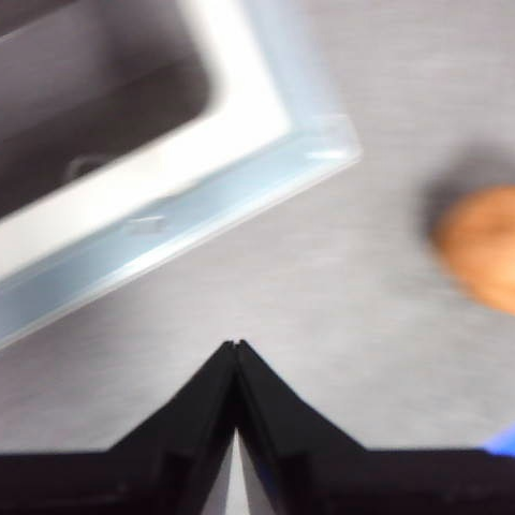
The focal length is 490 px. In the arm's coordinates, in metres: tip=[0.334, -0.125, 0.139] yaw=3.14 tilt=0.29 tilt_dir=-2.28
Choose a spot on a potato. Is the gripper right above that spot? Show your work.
Potato: at (510, 264)
Going straight down, the gripper lands at: (187, 279)
Offset right in the picture ≈ 0.156 m
Offset up in the picture ≈ 0.009 m
Picture right, in the arm's axes = (cos(yaw), sin(yaw)) = (cos(3.14), sin(3.14)) = (-1.000, 0.002)
Picture up, in the arm's axes = (-sin(yaw), cos(yaw)) = (-0.002, -1.000)
Move = offset right × picture right + offset up × picture up = 0.156 × (-1.000, 0.002) + 0.009 × (-0.002, -1.000) = (-0.156, -0.009) m
New position = tip + move = (0.334, -0.125) + (-0.156, -0.009) = (0.178, -0.134) m
Length of the move = √((-0.156)² + (-0.009)²) = 0.156 m
Lined up (within 0.02 m)? 0.156 ≥ 0.02, so no
